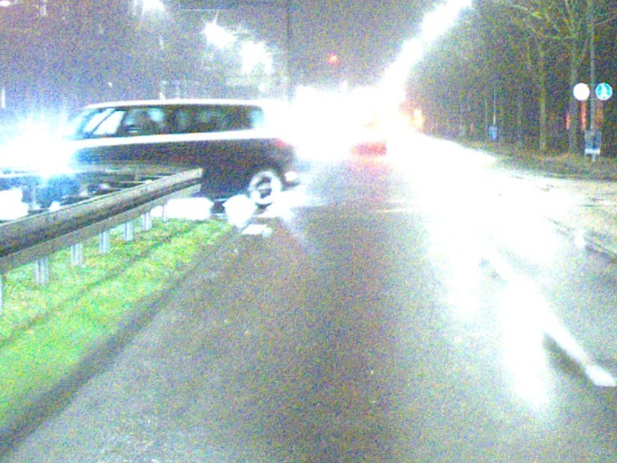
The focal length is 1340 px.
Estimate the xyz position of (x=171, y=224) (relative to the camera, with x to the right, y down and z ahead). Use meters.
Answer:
(-1.75, -0.10, 17.30)

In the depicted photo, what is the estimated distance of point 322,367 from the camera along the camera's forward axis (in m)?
8.84

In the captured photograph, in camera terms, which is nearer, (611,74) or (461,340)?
(461,340)

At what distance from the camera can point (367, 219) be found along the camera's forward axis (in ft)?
71.0

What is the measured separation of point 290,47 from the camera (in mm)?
45166

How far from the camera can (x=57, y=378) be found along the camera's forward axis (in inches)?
304

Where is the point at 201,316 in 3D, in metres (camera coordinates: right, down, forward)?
(-0.86, 0.65, 11.02)

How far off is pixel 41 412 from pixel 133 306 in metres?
3.48

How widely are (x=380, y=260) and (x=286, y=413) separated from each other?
8.00 meters

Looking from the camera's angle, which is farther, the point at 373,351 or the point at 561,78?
the point at 561,78

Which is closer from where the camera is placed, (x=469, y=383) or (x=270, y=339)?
(x=469, y=383)

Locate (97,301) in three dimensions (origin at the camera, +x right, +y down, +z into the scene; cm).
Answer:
(-158, 49, 1023)

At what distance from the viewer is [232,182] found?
78.3 ft

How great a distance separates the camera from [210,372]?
8.73 m

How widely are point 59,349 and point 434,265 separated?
7465 millimetres

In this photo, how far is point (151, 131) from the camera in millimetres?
23062

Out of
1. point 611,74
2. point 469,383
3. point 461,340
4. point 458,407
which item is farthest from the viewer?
point 611,74

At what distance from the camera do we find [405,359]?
917 cm

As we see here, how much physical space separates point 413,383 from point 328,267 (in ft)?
21.9

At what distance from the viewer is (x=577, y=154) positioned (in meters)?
57.1

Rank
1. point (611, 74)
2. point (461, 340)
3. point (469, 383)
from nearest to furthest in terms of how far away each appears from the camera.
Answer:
point (469, 383) → point (461, 340) → point (611, 74)

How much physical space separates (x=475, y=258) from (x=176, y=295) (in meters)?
4.83

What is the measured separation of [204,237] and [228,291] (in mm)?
3442
